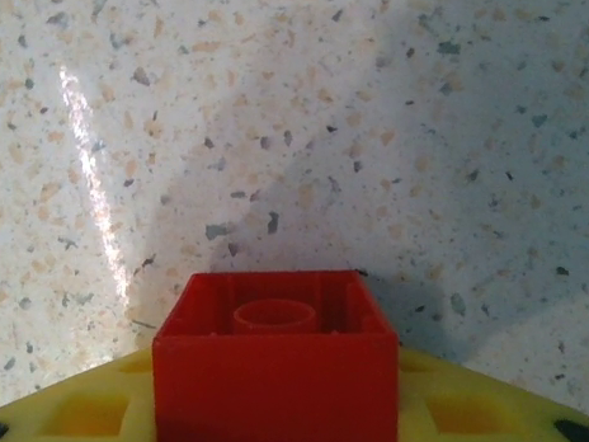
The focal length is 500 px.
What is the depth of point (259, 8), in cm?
8.7
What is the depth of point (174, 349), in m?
0.06
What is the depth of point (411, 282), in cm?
9.2
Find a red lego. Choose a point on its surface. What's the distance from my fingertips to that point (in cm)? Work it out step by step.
Where the fingertips would meet: at (277, 368), depth: about 9.3 cm
Red lego: at (274, 363), depth: about 6.1 cm
Forward = object depth - fingertip depth = 6.1 - 9.3 = -3.2 cm
Right of the fingertips: about -0.1 cm
Down from the fingertips: about -1.2 cm
Straight-line distance = sqrt(forward^2 + right^2 + down^2) = sqrt((-3.2)^2 + (-0.1)^2 + (-1.2)^2) = 3.4 cm
